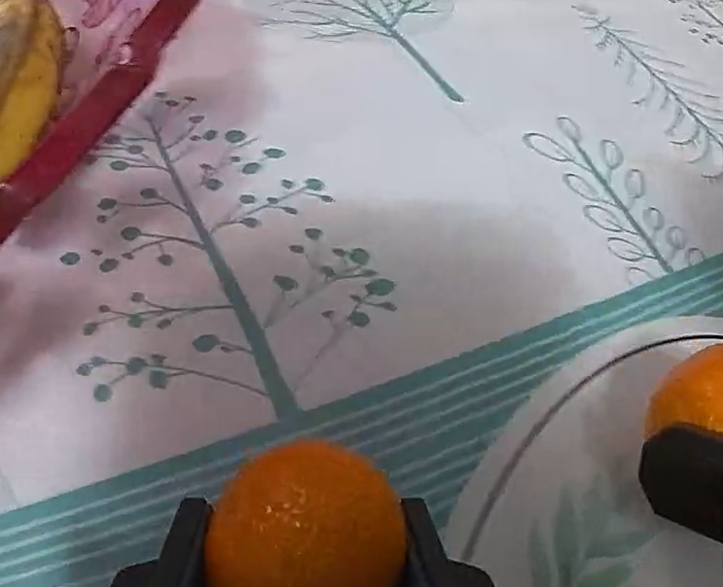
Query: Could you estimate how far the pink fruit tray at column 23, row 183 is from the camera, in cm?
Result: 8.4 centimetres
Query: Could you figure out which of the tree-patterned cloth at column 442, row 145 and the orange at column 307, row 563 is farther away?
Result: The tree-patterned cloth
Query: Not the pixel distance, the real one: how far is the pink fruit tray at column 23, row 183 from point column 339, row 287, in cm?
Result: 9.0 centimetres
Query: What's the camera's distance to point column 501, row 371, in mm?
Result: 150 millimetres
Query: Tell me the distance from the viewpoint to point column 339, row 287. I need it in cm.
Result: 15.9 centimetres
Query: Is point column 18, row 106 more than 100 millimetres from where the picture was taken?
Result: Yep
